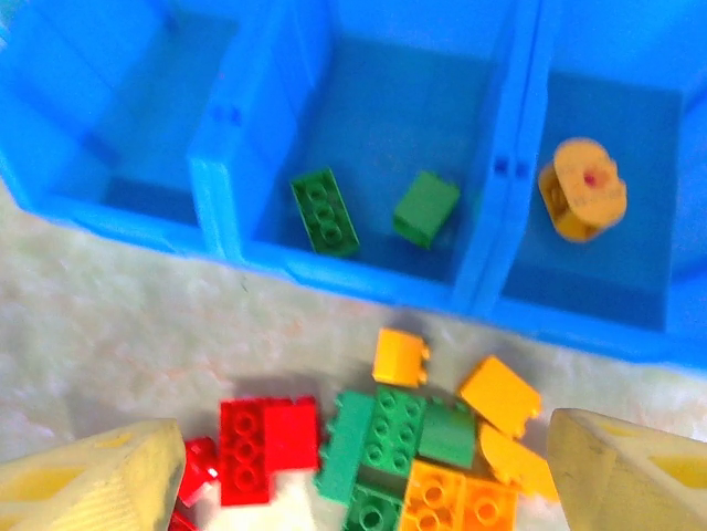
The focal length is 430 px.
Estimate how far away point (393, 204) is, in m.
0.33
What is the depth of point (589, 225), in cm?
28.3
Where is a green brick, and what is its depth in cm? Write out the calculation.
Position in the image: (431, 199)
Edges: (406, 238), (442, 180)
Apparent span = √((442 - 406)² + (238 - 180)²) = 68 px
True span ≈ 4.7 cm
Distance from the camera = focal length × true span / apparent span = 430 × 4.7 / 68 = 29.7 cm
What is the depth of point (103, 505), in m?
0.07
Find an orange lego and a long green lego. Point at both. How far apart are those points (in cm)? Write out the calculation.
Orange lego: pixel (494, 389), depth ≈ 26.1 cm
Long green lego: pixel (335, 481), depth ≈ 25.4 cm
Difference in the image plane ≈ 11.0 cm
Depth difference = 26.1 - 25.4 = 0.7 cm
Total distance = √(difference in the image plane² + depth difference²) = √(11.0² + 0.7²) = 11.0 cm
